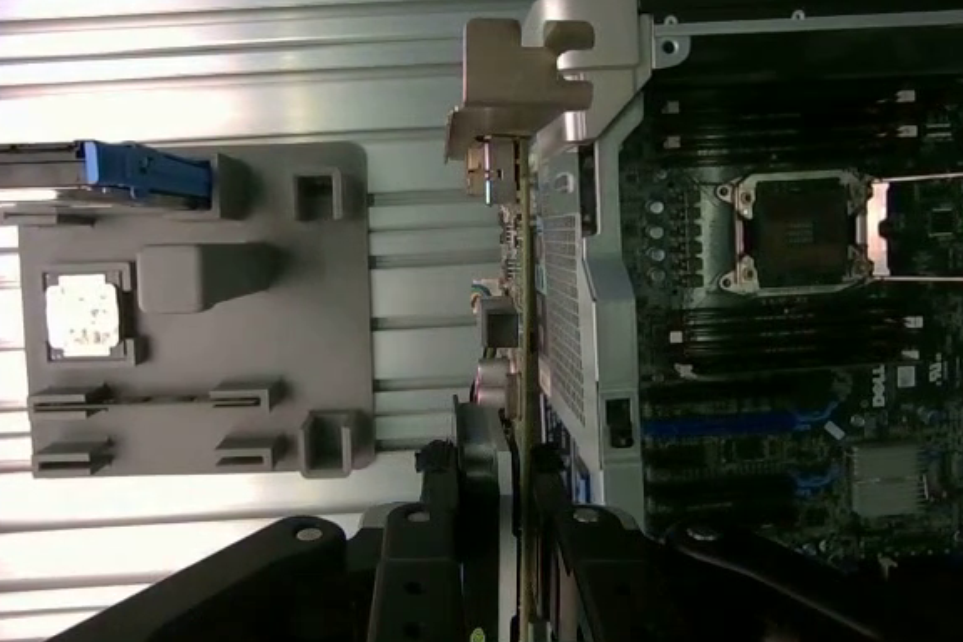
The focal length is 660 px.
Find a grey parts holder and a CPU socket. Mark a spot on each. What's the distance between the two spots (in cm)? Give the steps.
Grey parts holder: pixel (198, 343), depth ≈ 41.4 cm
CPU socket: pixel (799, 231), depth ≈ 40.4 cm
Difference across the image ≈ 38.2 cm
Depth difference = 41.4 - 40.4 = 1.0 cm
Distance = sqrt(difference across the image^2 + depth difference^2) = sqrt(38.2^2 + 1.0^2) = 38.2 cm
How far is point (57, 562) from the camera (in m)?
0.43
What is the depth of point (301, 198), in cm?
38.0
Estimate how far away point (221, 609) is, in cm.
8.3
